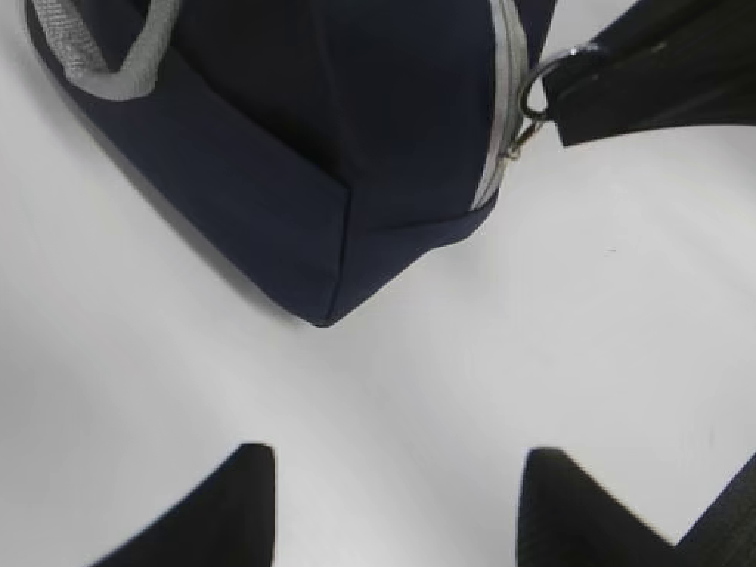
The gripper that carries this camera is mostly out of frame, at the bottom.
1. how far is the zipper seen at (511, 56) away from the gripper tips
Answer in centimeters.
16.1 cm
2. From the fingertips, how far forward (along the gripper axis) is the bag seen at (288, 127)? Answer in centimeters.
15.9 cm
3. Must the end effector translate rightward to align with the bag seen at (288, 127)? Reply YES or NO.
NO
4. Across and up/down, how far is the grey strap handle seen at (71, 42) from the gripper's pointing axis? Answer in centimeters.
13.6 cm to the left; 7.8 cm up
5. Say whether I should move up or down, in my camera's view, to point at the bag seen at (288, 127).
up
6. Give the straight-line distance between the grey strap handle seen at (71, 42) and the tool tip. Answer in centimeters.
27.4 cm
